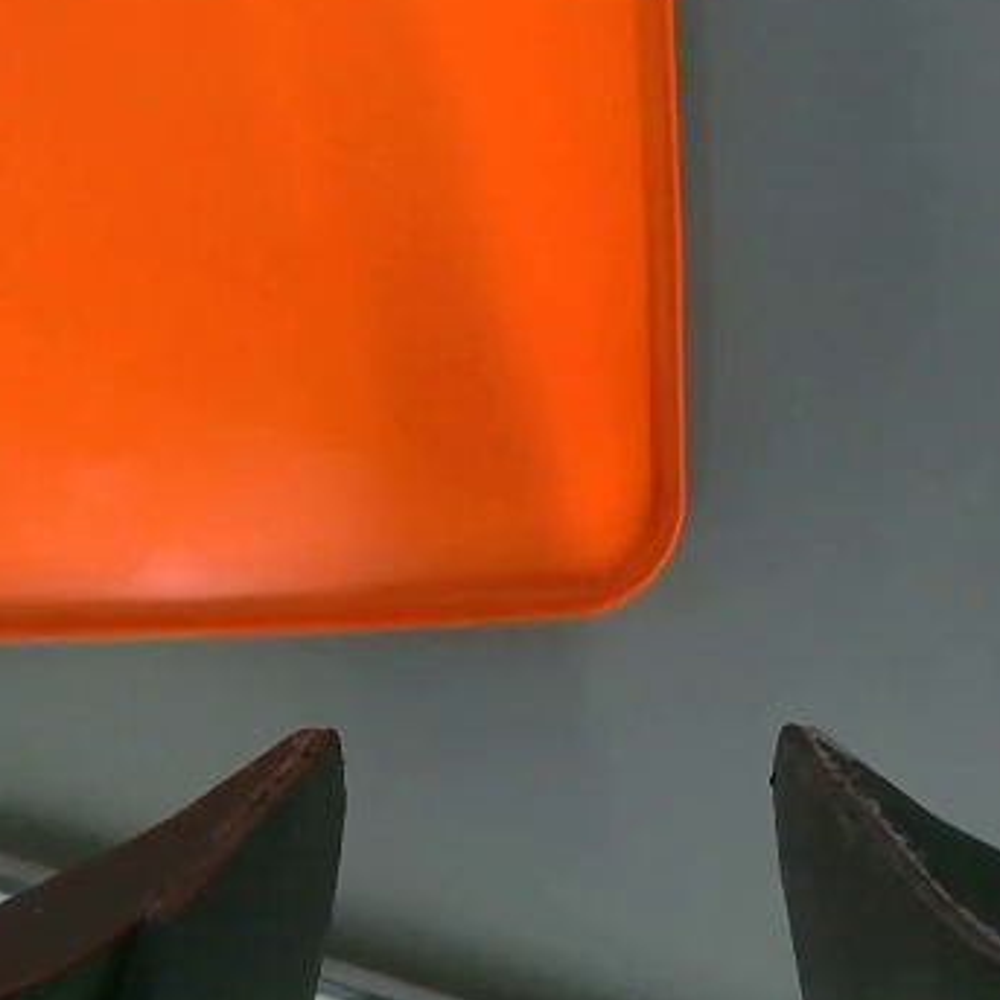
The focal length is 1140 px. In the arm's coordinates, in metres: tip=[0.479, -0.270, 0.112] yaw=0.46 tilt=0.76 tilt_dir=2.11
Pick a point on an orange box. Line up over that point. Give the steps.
Orange box: at (214, 260)
Where the gripper would land: (587, 663)
Error right in the picture ≈ -0.071 m
Error up in the picture ≈ 0.078 m
Picture right, in the arm's axes = (cos(yaw), sin(yaw)) = (cos(0.46), sin(0.46)) = (0.896, 0.444)
Picture up, in the arm's axes = (-sin(yaw), cos(yaw)) = (-0.444, 0.896)
Move = error right · picture right + error up · picture up = -0.071 · (0.896, 0.444) + 0.078 · (-0.444, 0.896) = (-0.098, 0.038) m
New position = tip + move = (0.479, -0.270) + (-0.098, 0.038) = (0.381, -0.232) m
Length of the move = √((-0.098)² + 0.038²) = 0.105 m
Already lined up (within 0.02 m)? 0.105 ≥ 0.02, so no
